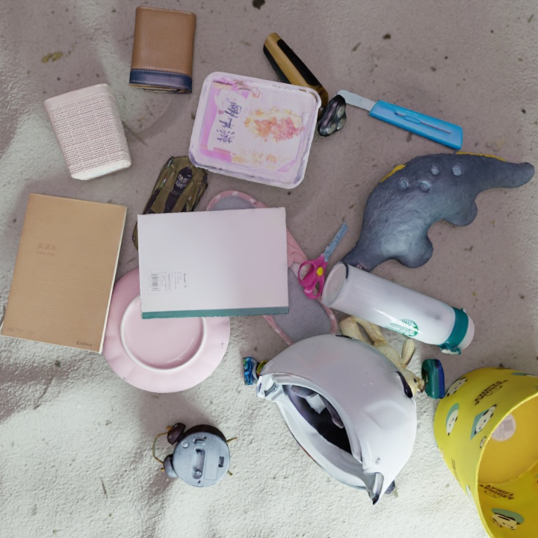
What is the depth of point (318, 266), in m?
0.98
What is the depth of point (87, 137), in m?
0.91
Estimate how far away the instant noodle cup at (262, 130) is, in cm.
95.9
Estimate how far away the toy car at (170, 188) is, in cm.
99.0
